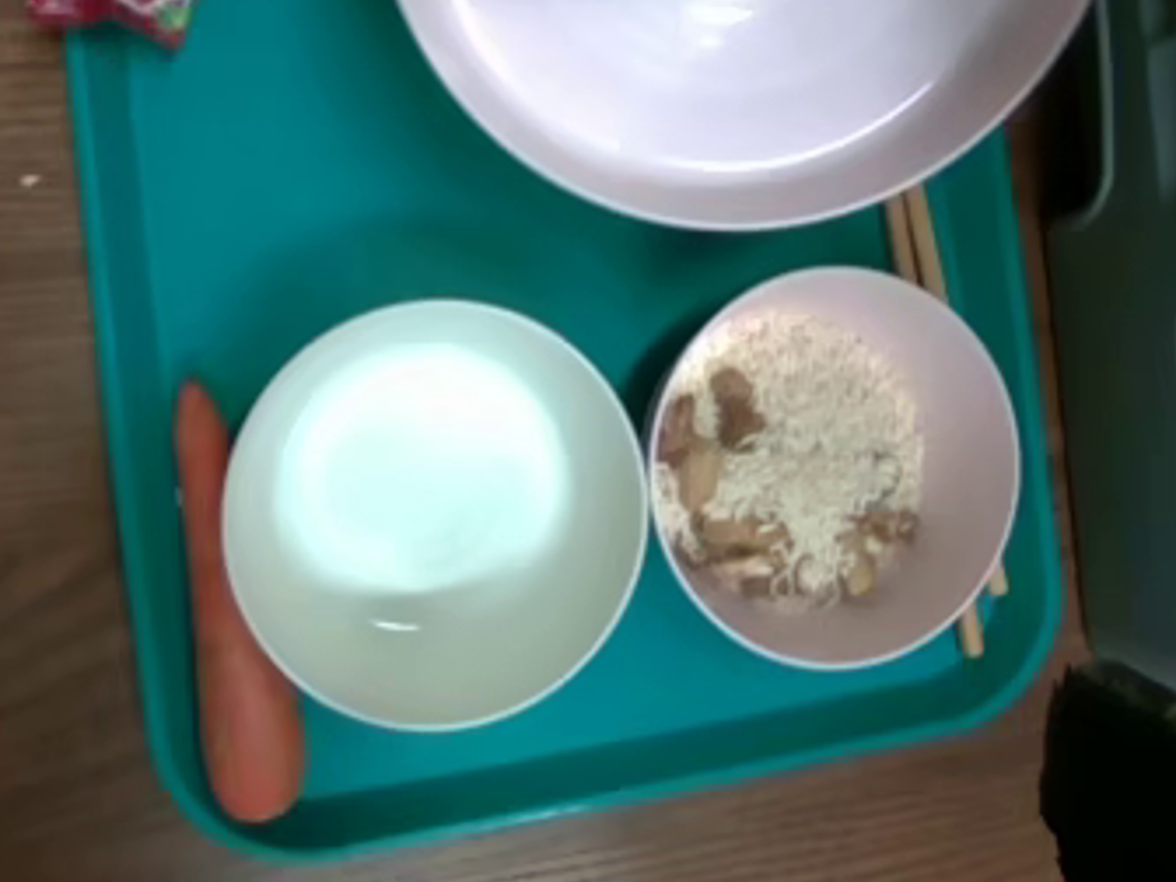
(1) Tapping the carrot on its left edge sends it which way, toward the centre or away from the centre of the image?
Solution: toward the centre
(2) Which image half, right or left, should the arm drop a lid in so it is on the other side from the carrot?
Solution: right
